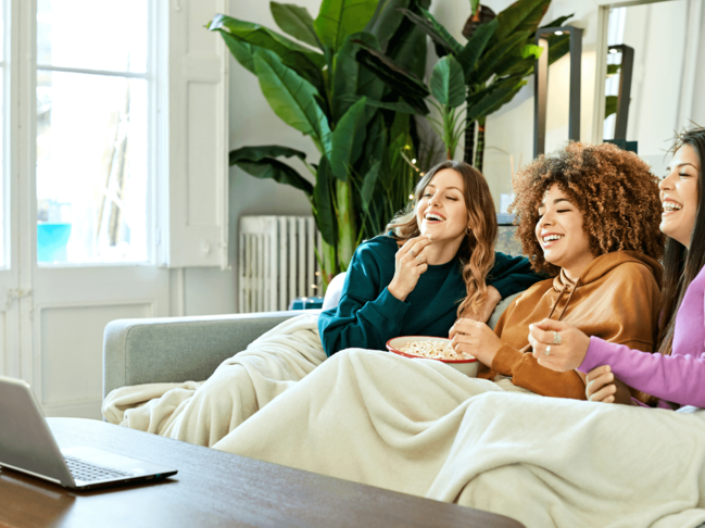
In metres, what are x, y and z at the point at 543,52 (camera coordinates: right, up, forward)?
(0.78, 0.86, 2.97)

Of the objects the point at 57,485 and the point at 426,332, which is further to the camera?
the point at 426,332

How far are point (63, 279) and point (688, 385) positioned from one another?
3081 mm

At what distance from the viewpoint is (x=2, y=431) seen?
112cm

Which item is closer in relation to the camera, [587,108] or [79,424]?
[79,424]

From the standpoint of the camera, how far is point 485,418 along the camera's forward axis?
1245 millimetres

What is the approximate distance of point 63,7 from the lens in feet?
11.9

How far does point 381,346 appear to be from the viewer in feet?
6.76

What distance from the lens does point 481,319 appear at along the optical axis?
2097 mm

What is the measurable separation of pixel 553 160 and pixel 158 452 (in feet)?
4.10

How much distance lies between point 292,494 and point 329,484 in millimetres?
68

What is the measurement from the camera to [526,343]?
1844 mm

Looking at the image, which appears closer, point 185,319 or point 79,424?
point 79,424

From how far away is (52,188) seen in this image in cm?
365

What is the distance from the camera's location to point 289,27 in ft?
12.1

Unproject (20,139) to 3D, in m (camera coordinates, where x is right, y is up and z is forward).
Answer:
(-1.58, 0.59, 3.48)

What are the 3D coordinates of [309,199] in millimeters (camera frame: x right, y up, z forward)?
(-241, 359, 4057)

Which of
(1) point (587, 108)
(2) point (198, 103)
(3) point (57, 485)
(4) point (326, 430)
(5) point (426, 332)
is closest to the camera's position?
(3) point (57, 485)

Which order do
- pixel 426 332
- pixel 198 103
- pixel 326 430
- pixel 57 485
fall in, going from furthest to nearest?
1. pixel 198 103
2. pixel 426 332
3. pixel 326 430
4. pixel 57 485

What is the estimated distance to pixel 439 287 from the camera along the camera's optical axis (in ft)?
7.25

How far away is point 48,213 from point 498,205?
7.93 ft

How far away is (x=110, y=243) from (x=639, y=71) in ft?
8.79

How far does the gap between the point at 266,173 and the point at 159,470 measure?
302 cm
